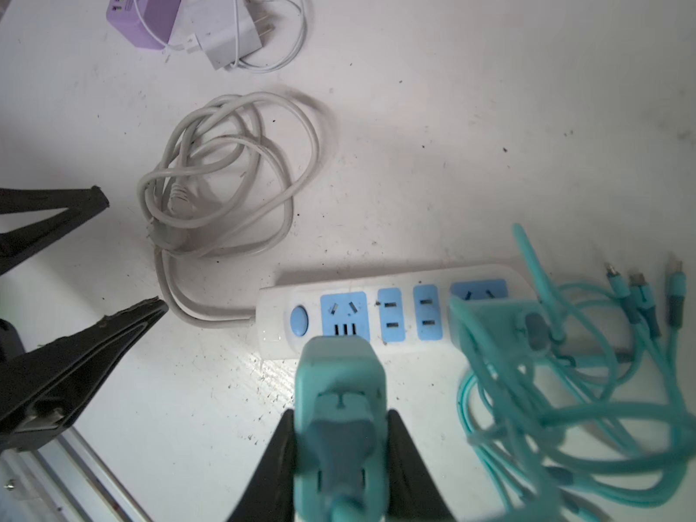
please estimate depth for point <398, 293>
Give it in mm. Answer in a sentence.
It's about 201 millimeters away.

Is point <71, 163> less than 720 millimeters from the camera? (Y/N)
Y

Depth-wise, point <132, 446> or point <424, 219>: which comes first? Answer in a sentence.
The nearer one is point <424, 219>.

How much distance separates the camera from point <186, 428>, in mm? Answer in a sentence.
I'd say 258 millimeters.

How far off is point <644, 81> from whoever took this picture, in mm? Answer in a sentence.
That's 208 millimeters.

